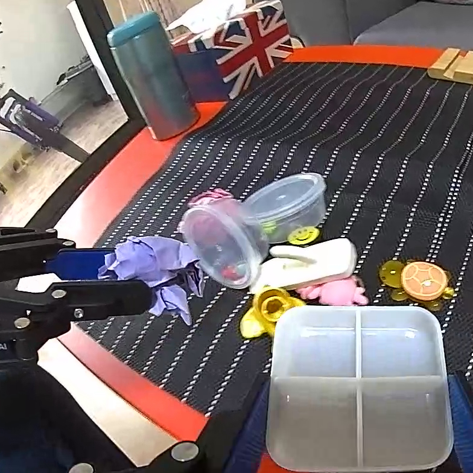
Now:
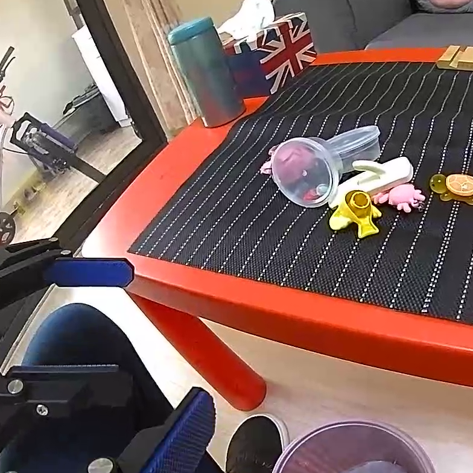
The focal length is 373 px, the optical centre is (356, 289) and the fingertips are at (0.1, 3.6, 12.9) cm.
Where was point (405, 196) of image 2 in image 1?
[341, 298]
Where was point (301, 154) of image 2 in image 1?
[212, 225]
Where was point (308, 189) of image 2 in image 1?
[227, 264]
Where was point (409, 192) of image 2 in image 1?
[347, 291]
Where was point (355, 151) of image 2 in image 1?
[291, 218]
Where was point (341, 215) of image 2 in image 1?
[254, 320]
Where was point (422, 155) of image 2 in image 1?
[379, 223]
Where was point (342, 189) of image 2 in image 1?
[263, 277]
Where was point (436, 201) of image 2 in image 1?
[386, 301]
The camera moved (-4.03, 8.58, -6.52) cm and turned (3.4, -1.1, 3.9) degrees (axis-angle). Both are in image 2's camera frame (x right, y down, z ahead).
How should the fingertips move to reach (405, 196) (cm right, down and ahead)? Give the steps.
Match in image 1: (341, 298)
Lens distortion: small
Corrected for the turn = (341, 298) rotated by (-3.4, 1.1, -3.9) degrees = (350, 321)
Disparity in y = 321 - 196 = 125 px
Pixels from centre = 321 - 289 = 32 px
Depth = (focal length * move down - pixels from centre * move ahead) / disparity = (373 * 8.58 - 32 * (-6.52)) / 125 = (3200.34 - (-208.64)) / 125 = 3408.98 / 125 = 27.3 cm
Right of the camera: about 3.7 cm
Down from the camera: about -7.0 cm
From the fingertips = (right, down, depth) - fingertips = (3.7, -7.0, 27.3) - (0.1, 3.6, 12.9) = (3.6, -10.6, 14.4) cm
Would the fingertips close on that exact spot? no
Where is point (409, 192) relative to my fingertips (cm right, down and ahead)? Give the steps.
Match in image 1: (347, 291)
Lens distortion: small
Corrected for the turn = (347, 291) rotated by (-3.4, 1.1, -3.9) degrees = (355, 314)
Disparity in y = 314 - 192 = 122 px
Pixels from centre = 314 - 289 = 25 px
Depth = (focal length * move down - pixels from centre * move ahead) / disparity = (373 * 8.58 - 25 * (-6.52)) / 122 = (3200.34 - (-163)) / 122 = 3363.34 / 122 = 27.6 cm
Right of the camera: about 4.0 cm
Down from the camera: about -7.4 cm
From the fingertips = (right, down, depth) - fingertips = (4.0, -7.4, 27.6) - (0.1, 3.6, 12.9) = (3.9, -11.0, 14.7) cm
Would the fingertips close on that exact spot? no
